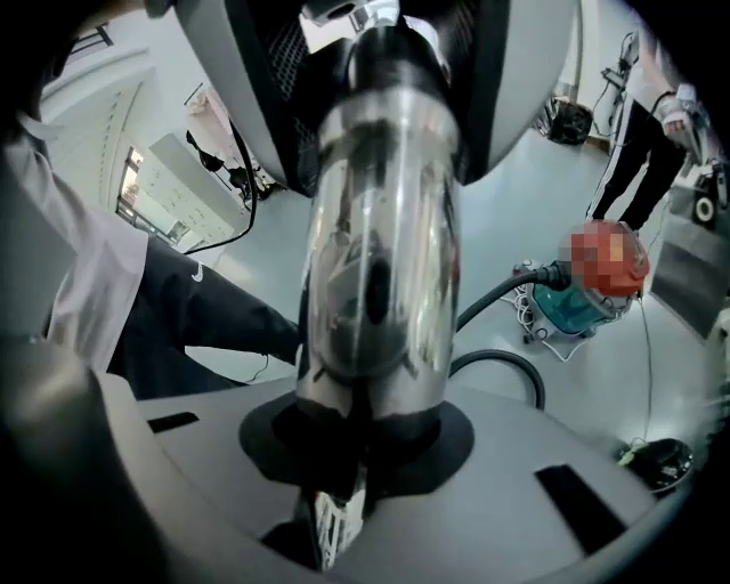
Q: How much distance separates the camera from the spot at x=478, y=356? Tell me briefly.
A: Estimated at 1.8 feet.
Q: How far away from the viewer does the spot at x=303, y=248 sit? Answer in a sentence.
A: It's about 3.9 feet away.
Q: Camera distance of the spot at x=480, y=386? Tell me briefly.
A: Roughly 1.7 feet.
